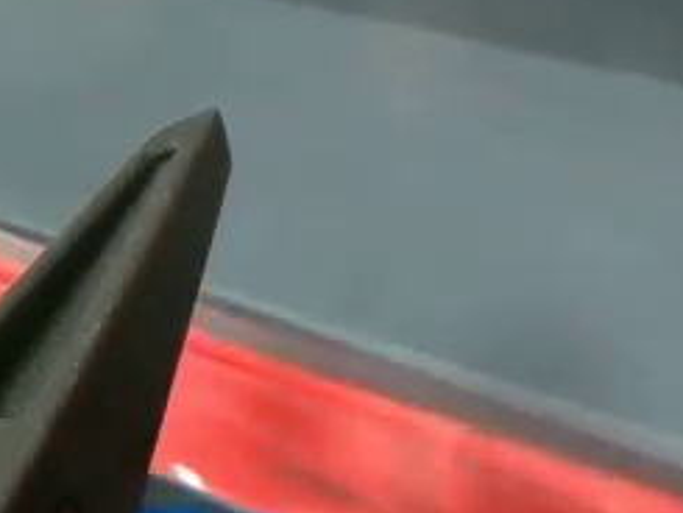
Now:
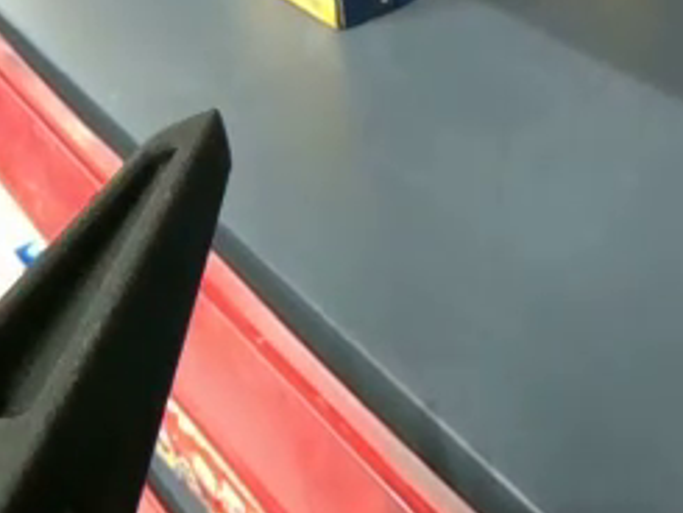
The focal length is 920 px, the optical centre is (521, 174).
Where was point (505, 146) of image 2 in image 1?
out of view
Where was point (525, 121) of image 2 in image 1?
out of view
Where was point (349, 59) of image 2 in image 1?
out of view
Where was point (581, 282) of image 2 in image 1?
out of view
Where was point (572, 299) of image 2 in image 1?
out of view
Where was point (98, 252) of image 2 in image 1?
on the gripper
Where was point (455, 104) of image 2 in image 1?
out of view
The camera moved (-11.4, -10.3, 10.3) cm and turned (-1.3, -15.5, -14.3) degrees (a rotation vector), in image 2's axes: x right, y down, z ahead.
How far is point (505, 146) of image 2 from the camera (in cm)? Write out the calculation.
In image 1: out of view, so can't triangulate
Estimated depth ≈ 28.4 cm
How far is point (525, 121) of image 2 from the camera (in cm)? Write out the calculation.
In image 1: out of view, so can't triangulate
Estimated depth ≈ 29.4 cm
